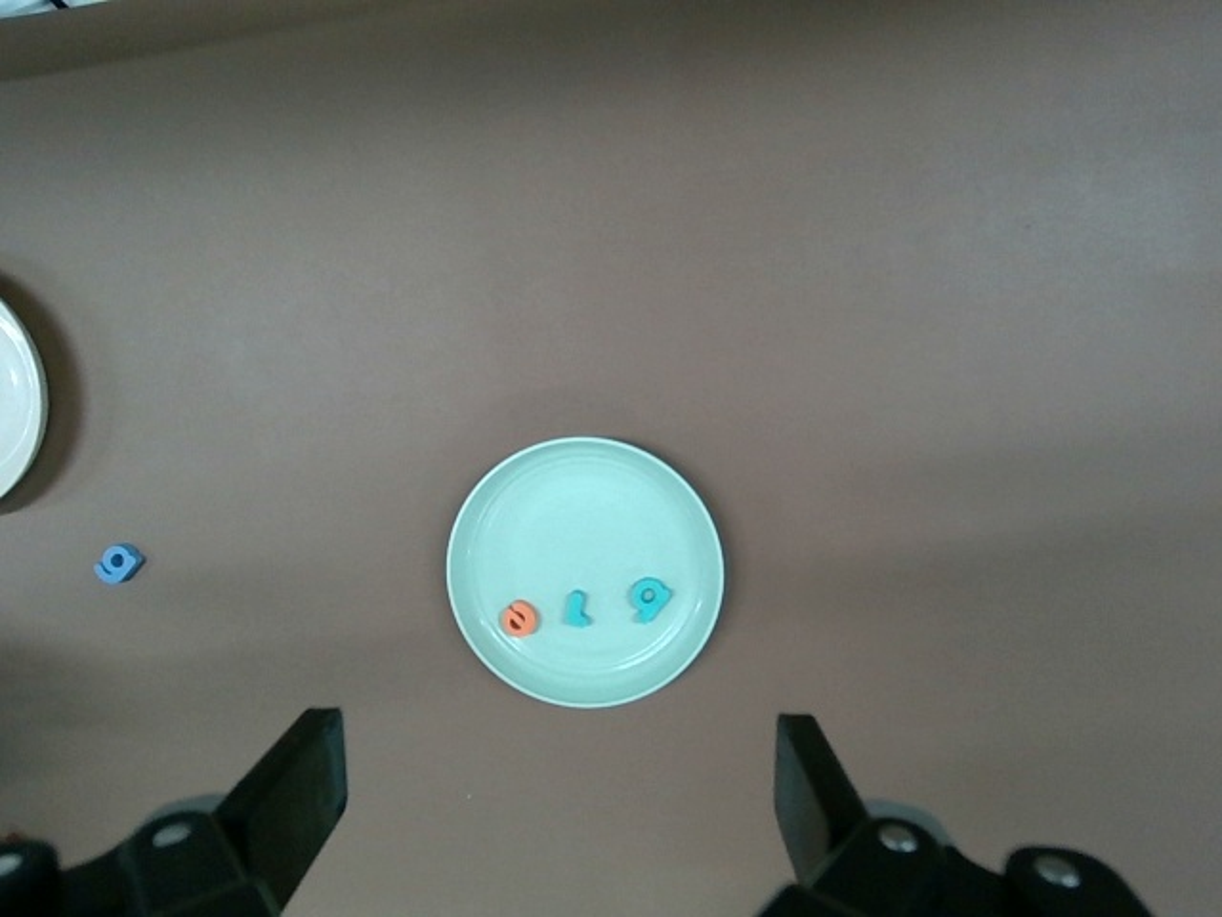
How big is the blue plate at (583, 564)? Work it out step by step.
Actual size ≈ 19.7 cm
Opposite edges: (447, 572), (722, 572)
Size in the image = 722 - 447 = 275 px
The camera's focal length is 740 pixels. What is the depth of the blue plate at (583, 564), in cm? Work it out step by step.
Depth = focal length · actual size / size in the image = 740 · 19.7 / 275 = 53.0 cm
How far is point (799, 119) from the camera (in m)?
0.501
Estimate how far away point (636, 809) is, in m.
0.574
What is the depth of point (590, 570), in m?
0.548
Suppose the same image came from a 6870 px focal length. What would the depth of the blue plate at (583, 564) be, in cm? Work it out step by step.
Depth = focal length · actual size / size in the image = 6870 · 19.7 / 275 = 492.1 cm
